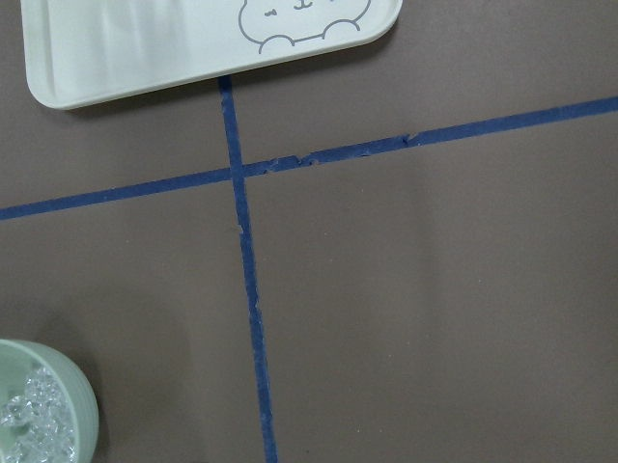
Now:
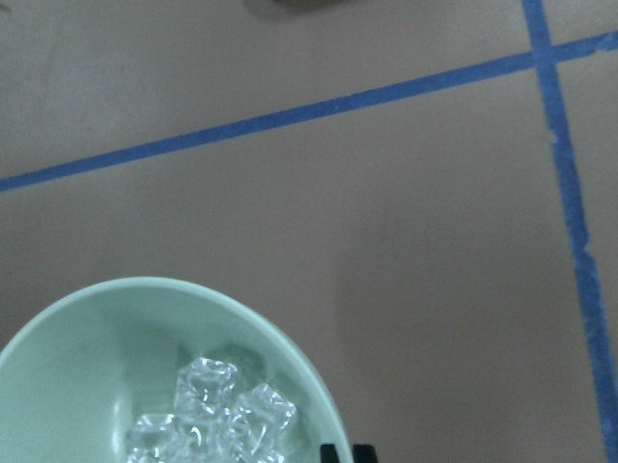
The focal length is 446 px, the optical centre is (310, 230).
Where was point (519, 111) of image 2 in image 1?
[221, 209]
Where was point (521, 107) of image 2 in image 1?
[223, 207]
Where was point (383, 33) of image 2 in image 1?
[138, 143]
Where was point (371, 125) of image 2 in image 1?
[129, 213]
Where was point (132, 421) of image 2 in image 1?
out of view
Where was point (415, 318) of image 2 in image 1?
[155, 351]
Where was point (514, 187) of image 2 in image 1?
[216, 262]
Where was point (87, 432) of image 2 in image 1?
out of view
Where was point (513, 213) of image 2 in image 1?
[215, 280]
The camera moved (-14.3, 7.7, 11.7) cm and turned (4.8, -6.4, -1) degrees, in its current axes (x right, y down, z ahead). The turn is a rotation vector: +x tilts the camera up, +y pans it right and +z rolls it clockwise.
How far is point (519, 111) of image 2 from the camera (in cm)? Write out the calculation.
In image 1: (221, 209)
Lens distortion: small
With the camera's turn undone = (221, 209) rotated by (-4.8, 6.4, 1) degrees = (272, 245)
Parallax in x = 272 - 519 = -247 px
Pixels from centre = 272 - 310 = -38 px
Depth = (focal length * move right - pixels from centre * move ahead) / parallax = (446 * (-14.3) - (-38) * 11.7) / (-247) = (-6377.8 - (-444.6)) / (-247) = -5933.2 / (-247) = 24.0 cm
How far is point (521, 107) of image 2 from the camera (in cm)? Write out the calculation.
In image 1: (223, 207)
Lens distortion: small
With the camera's turn undone = (223, 207) rotated by (-4.8, 6.4, 1) degrees = (274, 243)
Parallax in x = 274 - 521 = -247 px
Pixels from centre = 274 - 310 = -36 px
Depth = (focal length * move right - pixels from centre * move ahead) / parallax = (446 * (-14.3) - (-36) * 11.7) / (-247) = (-6377.8 - (-421.2)) / (-247) = -5956.6 / (-247) = 24.1 cm
